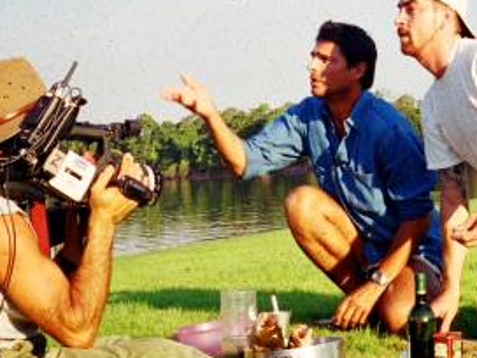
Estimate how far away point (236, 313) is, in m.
4.965
